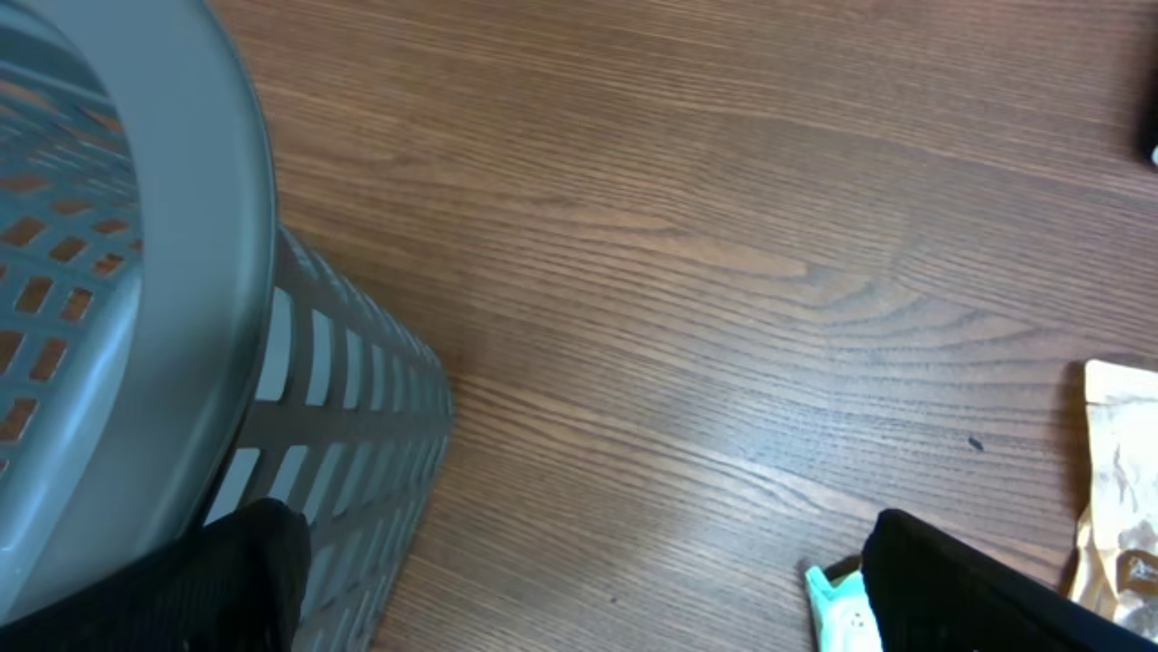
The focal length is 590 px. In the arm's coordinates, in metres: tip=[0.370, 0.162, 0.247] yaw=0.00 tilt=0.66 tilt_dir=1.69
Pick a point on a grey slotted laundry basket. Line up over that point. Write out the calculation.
Grey slotted laundry basket: pixel (219, 383)
Going straight down, the gripper lands at: (617, 472)
Offset right in the image ≈ -0.048 m
Offset up in the image ≈ 0.022 m
Image right, in the arm's axes = (cos(yaw), sin(yaw)) = (cos(0.00), sin(0.00)) = (1.000, 0.000)
Image up, in the arm's axes = (-sin(yaw), cos(yaw)) = (0.000, 1.000)
Move = offset right × image right + offset up × image up = -0.048 × (1.000, 0.000) + 0.022 × (0.000, 1.000) = (-0.048, 0.022) m
Goal = tip + move = (0.370, 0.162) + (-0.048, 0.022) = (0.322, 0.184) m
Length of the move = √((-0.048)² + 0.022²) = 0.053 m
Lined up before the move (within 0.02 m)? 0.053 ≥ 0.02, so no
